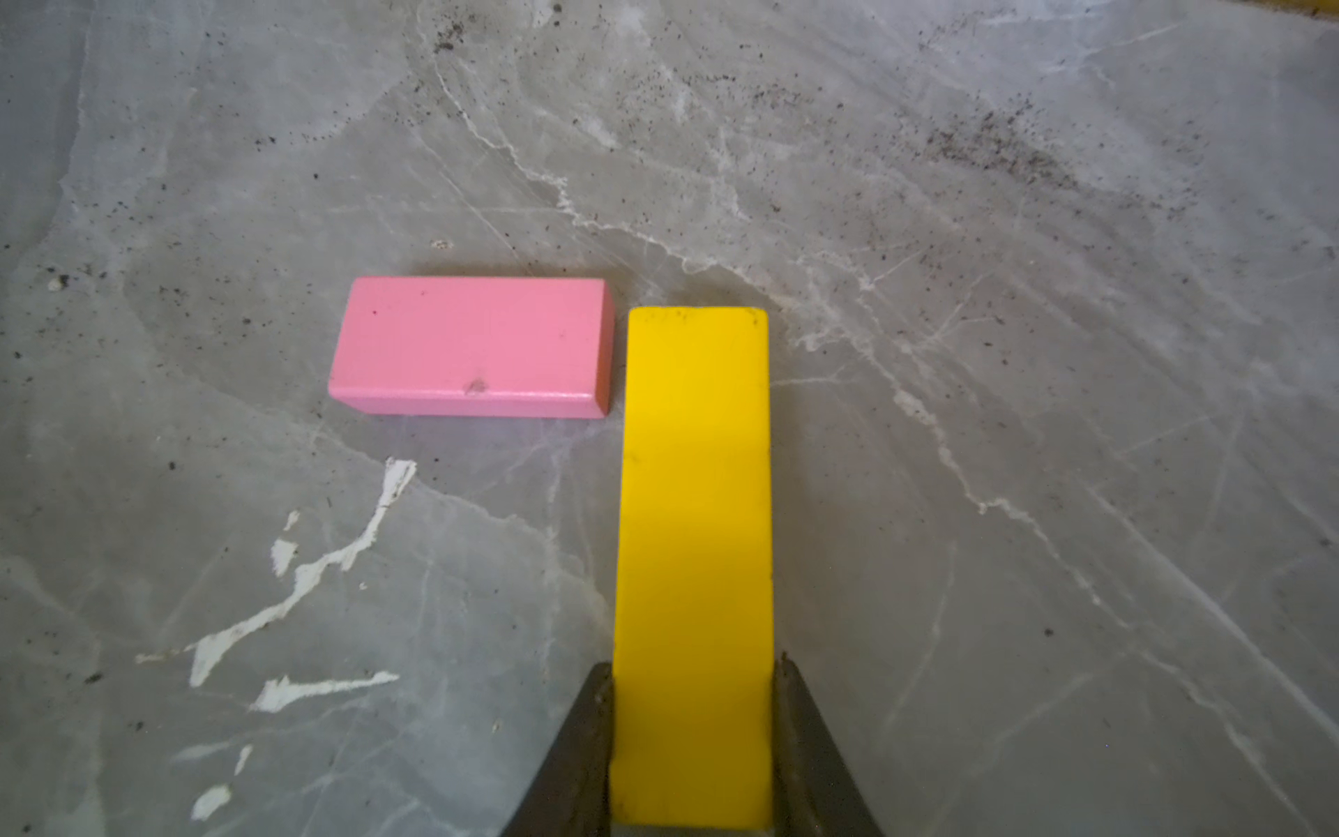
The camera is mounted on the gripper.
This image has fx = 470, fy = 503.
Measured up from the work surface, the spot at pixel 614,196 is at 0 millimetres.
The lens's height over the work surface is 110 millimetres.
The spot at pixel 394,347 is 16 millimetres above the work surface.
